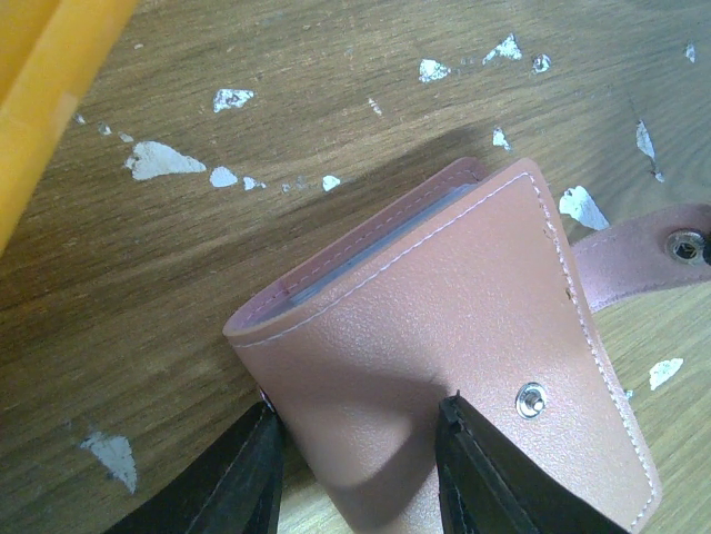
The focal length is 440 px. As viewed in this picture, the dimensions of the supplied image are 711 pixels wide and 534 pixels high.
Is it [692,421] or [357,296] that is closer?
[357,296]

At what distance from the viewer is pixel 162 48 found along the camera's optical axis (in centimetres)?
8.3

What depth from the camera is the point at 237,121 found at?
89 millimetres

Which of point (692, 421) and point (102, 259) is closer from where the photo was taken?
point (102, 259)

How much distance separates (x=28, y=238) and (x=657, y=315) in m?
0.178

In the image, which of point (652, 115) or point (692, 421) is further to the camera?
point (692, 421)

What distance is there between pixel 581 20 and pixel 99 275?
0.141 metres

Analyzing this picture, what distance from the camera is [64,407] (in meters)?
0.082

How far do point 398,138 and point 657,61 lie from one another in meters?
0.098

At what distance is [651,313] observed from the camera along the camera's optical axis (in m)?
0.147

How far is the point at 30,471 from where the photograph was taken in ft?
0.264

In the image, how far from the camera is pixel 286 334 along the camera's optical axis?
0.253 ft

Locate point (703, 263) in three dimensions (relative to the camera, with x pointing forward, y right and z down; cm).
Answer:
(10.7, 8.7, -0.2)

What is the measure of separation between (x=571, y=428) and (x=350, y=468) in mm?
60

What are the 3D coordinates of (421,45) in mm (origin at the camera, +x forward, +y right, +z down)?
(104, 16, -54)

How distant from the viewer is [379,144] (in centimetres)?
10.2

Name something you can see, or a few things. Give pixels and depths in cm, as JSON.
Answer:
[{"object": "card holder", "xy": [444, 324], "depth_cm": 9.0}]

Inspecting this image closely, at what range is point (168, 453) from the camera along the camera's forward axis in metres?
0.090
